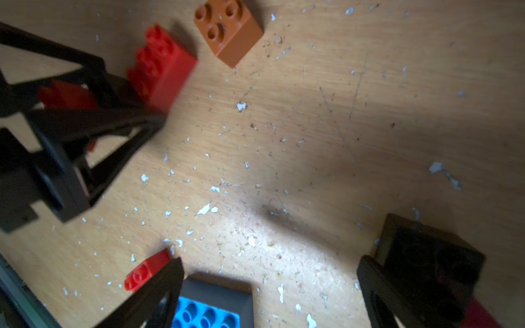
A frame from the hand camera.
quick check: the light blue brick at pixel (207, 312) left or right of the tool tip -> left
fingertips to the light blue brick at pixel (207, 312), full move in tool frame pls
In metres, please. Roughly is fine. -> 0.04 metres left, then 0.05 metres down, then 0.01 metres forward
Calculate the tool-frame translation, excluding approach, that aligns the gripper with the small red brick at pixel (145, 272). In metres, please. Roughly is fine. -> 0.10 metres left, then 0.05 metres down
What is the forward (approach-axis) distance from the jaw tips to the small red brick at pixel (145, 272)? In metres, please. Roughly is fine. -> 0.03 metres
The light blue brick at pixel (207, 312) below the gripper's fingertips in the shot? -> yes
